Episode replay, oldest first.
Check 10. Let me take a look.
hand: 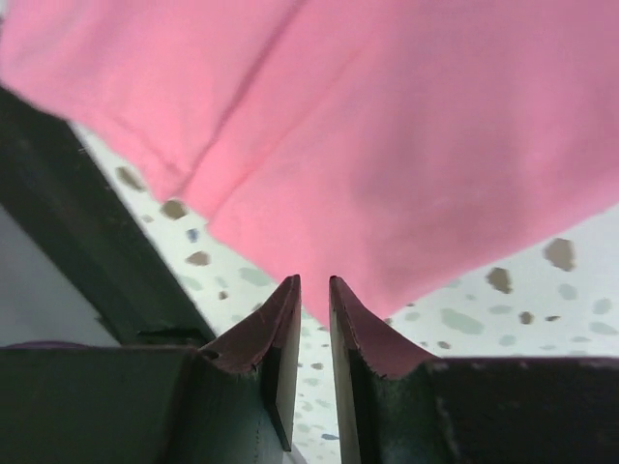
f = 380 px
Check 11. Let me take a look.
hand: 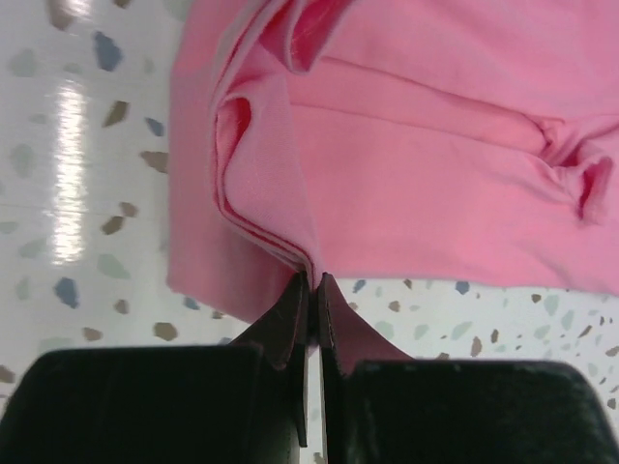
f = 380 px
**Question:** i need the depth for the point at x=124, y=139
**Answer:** The picture puts the point at x=124, y=139 at a depth of 207 millimeters.

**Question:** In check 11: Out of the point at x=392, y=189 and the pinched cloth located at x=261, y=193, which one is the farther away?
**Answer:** Between the point at x=392, y=189 and the pinched cloth located at x=261, y=193, the one lying at greater depth is the point at x=392, y=189.

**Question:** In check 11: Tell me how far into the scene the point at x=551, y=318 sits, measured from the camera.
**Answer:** From the lens, the point at x=551, y=318 is about 358 millimeters away.

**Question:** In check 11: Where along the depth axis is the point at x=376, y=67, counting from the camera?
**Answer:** The distance from the camera to the point at x=376, y=67 is 236 millimeters.

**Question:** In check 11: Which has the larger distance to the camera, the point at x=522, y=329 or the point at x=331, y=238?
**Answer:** Checking the point at x=522, y=329 against the point at x=331, y=238, the farther from the camera turns out to be the point at x=522, y=329.

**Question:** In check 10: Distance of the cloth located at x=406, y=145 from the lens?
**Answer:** The z-distance from the camera to the cloth located at x=406, y=145 is 163 millimeters.

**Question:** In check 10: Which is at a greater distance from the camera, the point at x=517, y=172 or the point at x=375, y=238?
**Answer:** For the point at x=517, y=172 versus the point at x=375, y=238, the deeper object is the point at x=375, y=238.

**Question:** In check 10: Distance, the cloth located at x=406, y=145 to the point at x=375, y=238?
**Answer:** Measured point to point, the cloth located at x=406, y=145 and the point at x=375, y=238 are 55 millimeters apart.

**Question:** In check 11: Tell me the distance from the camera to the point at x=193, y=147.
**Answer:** The point at x=193, y=147 sits 203 millimeters from the camera.

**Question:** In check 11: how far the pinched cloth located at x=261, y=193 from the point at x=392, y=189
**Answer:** The segment joining the pinched cloth located at x=261, y=193 and the point at x=392, y=189 has a length of 135 millimeters.

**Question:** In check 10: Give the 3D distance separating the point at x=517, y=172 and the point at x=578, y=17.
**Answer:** Going straight from the point at x=517, y=172 to the point at x=578, y=17 covers 56 millimeters.

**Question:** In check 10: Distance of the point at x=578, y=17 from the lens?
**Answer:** The distance between the camera and the point at x=578, y=17 comes out to 119 millimeters.

